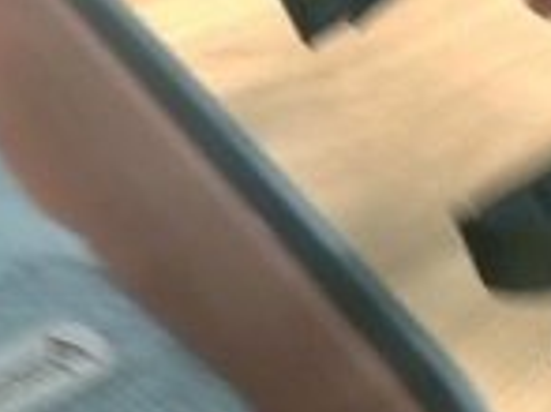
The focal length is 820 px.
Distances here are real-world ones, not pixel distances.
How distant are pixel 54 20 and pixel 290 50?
0.523 ft

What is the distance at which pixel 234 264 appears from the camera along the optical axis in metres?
0.19

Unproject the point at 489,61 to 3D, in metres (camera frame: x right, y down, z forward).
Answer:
(0.100, -0.069, 0.399)

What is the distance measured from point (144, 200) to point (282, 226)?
0.150ft

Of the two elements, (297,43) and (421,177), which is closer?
(421,177)

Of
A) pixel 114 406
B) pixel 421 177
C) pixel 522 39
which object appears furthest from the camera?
pixel 522 39

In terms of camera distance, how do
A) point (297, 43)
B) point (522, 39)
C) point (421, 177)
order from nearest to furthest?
point (421, 177) < point (297, 43) < point (522, 39)

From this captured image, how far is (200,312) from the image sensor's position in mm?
201

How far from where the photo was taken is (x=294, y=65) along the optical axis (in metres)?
0.35

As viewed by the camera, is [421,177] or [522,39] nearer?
[421,177]

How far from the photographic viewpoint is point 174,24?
13.52 inches

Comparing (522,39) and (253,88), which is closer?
(253,88)

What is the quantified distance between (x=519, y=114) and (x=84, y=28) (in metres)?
0.23

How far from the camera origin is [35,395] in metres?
0.14

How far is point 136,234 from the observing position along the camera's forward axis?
211 millimetres

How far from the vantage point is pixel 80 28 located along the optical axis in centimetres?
20.6

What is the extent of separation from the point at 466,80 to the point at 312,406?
240 millimetres

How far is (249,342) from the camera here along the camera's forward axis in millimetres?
191

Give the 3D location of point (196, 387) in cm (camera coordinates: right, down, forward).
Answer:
(-1.6, 3.6, 16.3)

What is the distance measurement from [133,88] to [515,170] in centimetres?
20.6

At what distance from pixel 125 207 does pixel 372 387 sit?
82 millimetres

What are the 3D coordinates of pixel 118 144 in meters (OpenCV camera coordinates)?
(-0.041, -0.016, 0.207)

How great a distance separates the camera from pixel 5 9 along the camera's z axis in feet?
0.74
